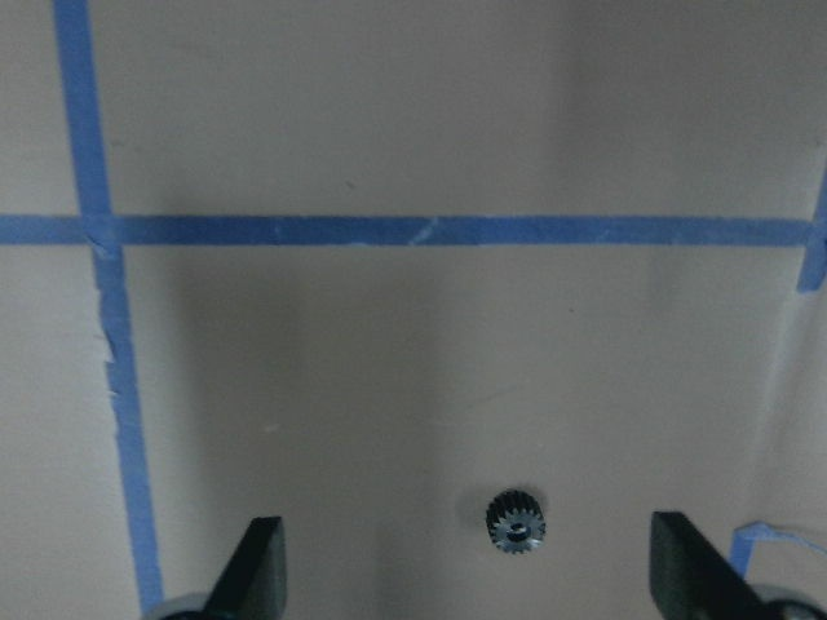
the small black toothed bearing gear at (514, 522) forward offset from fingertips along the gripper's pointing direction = 0.063 m
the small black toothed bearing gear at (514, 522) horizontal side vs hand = Right
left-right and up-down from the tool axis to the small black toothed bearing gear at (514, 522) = 0.024 m right and 0.029 m down
